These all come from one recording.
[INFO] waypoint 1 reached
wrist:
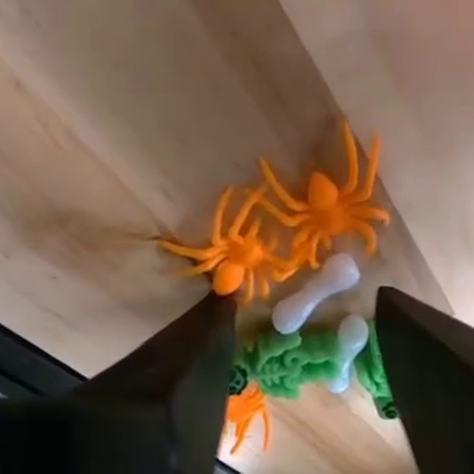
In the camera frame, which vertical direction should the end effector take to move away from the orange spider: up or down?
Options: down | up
down

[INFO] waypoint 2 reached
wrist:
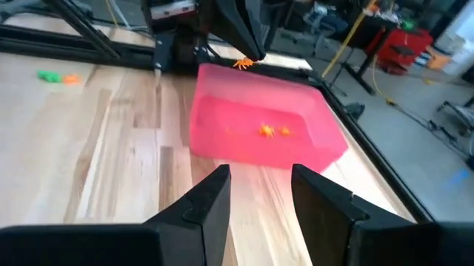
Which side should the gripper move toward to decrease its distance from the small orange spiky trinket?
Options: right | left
right

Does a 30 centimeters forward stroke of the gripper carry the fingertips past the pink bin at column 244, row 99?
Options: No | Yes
No

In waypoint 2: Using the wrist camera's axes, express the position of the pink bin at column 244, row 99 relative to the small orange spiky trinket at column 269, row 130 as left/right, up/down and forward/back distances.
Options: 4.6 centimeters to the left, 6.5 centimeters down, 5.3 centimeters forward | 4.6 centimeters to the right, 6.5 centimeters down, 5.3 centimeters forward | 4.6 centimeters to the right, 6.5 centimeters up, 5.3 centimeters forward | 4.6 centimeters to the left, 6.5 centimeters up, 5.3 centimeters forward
4.6 centimeters to the left, 6.5 centimeters up, 5.3 centimeters forward

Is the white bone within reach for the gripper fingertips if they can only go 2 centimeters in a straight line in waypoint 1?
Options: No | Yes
Yes

